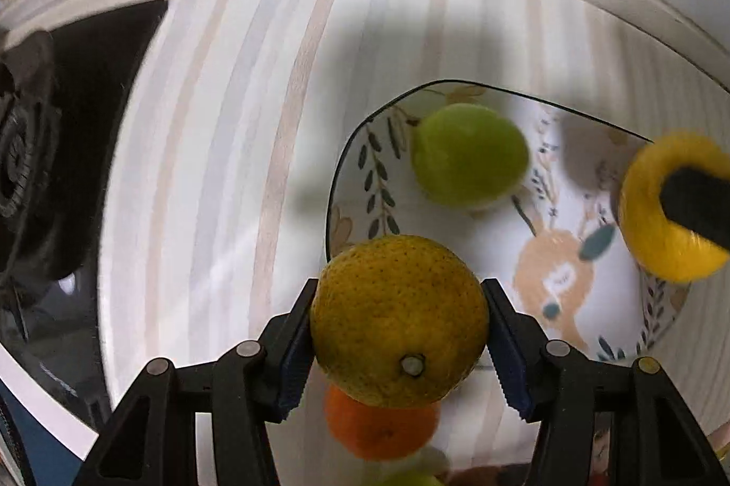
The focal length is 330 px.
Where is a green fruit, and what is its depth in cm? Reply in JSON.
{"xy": [470, 153], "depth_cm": 14.2}
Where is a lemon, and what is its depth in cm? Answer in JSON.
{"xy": [399, 319], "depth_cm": 7.8}
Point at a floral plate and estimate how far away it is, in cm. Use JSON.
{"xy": [553, 245], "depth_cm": 19.3}
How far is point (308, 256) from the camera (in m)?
0.18
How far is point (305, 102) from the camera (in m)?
0.19
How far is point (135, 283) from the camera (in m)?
0.17
